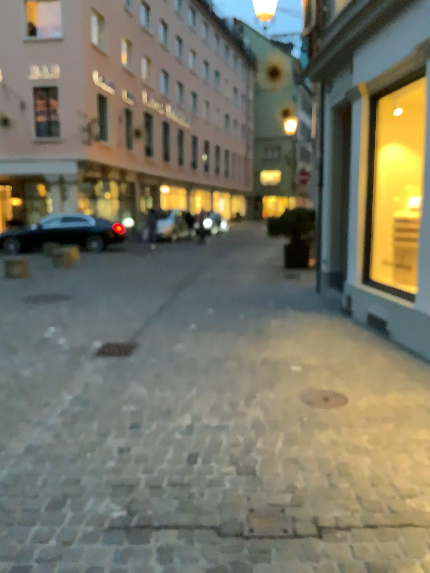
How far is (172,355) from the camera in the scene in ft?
15.1

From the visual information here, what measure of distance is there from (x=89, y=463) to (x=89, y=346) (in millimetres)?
2397

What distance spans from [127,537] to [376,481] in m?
1.19

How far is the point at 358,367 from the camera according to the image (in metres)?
4.09

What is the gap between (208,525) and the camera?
6.74 ft

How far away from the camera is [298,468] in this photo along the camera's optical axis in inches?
98.1

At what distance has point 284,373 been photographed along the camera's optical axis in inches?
157

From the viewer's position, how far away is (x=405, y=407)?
322 cm

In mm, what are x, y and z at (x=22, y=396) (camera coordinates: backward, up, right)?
(-3605, -860, -1420)

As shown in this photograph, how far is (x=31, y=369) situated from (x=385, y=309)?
11.3 ft

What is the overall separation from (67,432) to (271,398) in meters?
1.39

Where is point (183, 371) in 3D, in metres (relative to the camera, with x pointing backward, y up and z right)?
(-4.12, -0.78, -0.26)

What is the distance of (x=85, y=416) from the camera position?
10.6 ft

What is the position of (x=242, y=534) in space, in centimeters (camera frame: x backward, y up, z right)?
(-199, -104, 11)

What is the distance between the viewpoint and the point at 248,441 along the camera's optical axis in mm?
2803

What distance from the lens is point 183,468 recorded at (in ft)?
8.28

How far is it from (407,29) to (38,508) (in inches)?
189

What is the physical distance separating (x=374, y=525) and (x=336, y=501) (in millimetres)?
215
